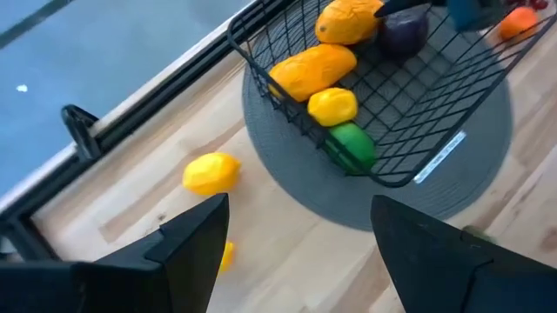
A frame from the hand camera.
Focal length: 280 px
- end effector approach distance the loose lemon: 20.0 cm.
- sideways offset of the loose lemon from fingertips: 8.8 cm to the left.
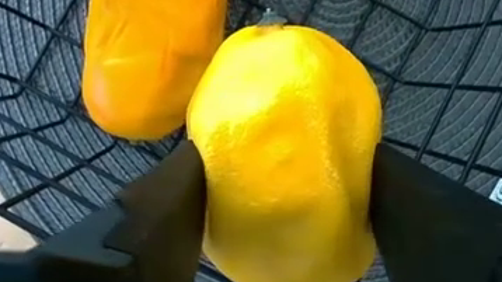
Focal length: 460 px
- sideways offset of the yellow lemon seen at 285,180 from fingertips: 0.3 cm to the left.
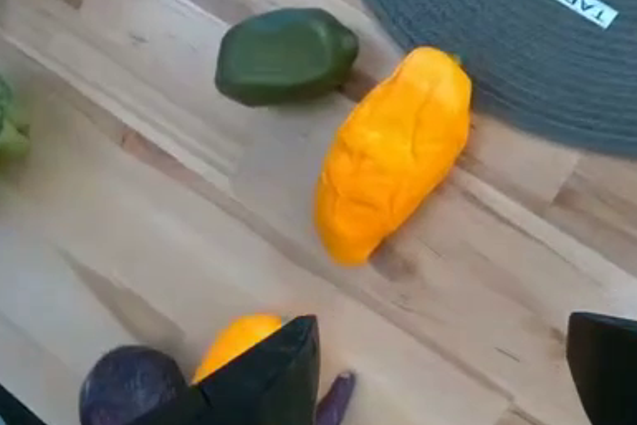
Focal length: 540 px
- sideways offset of the dark green avocado from fingertips: 6.7 cm to the left.
